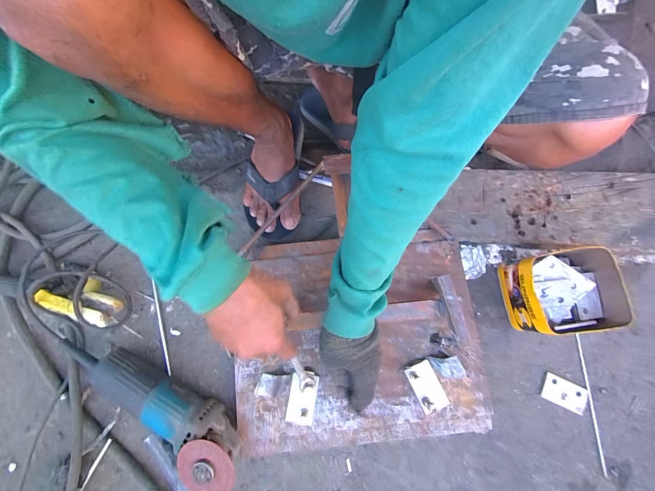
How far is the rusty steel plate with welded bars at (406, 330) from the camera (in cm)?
42.8
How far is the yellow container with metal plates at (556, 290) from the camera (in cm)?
44.1
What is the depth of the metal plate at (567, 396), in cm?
45.2
